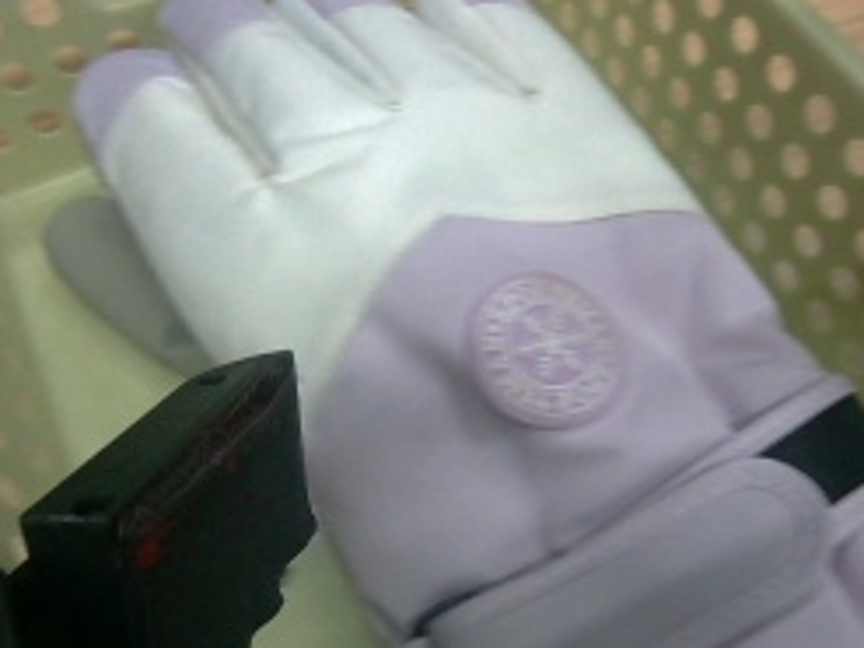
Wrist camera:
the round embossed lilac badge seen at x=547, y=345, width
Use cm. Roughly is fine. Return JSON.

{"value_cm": 3}

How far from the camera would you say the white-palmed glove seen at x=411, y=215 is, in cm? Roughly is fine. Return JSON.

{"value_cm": 15}

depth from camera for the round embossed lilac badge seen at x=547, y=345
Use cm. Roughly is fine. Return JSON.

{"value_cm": 14}

